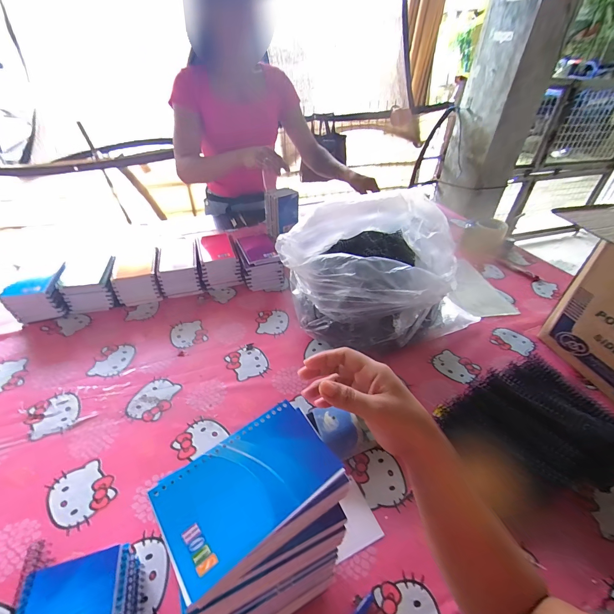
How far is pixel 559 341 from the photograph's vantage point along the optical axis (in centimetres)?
63.3

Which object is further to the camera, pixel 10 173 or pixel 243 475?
pixel 10 173

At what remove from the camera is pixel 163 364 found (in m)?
0.598

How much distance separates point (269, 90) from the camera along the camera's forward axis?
1.083 m

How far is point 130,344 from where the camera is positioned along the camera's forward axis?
0.639 m

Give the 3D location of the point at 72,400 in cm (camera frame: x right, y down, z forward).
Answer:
(-40.2, 15.9, 53.4)

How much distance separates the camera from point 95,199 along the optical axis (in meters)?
1.502

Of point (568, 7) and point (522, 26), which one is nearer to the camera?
point (568, 7)

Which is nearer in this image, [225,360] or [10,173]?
[225,360]

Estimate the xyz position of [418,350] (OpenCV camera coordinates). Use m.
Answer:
(0.227, 0.087, 0.634)

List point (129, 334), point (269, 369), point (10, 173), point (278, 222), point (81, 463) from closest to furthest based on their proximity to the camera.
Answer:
point (81, 463) → point (269, 369) → point (129, 334) → point (278, 222) → point (10, 173)

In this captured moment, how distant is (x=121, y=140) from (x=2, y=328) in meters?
1.095

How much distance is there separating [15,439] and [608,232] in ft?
2.921

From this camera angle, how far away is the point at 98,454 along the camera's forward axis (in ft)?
1.523

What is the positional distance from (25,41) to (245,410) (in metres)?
1.631

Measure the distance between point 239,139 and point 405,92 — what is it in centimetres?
138.1

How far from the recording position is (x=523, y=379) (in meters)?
0.515

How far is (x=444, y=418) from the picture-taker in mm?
511

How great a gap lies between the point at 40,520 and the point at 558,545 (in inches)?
25.70

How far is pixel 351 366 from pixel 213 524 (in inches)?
6.84

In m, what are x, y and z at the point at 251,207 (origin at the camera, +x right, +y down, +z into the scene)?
(-0.204, -0.362, 1.142)

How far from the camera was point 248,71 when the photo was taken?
988 mm

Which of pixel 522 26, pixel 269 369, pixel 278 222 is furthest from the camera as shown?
pixel 522 26
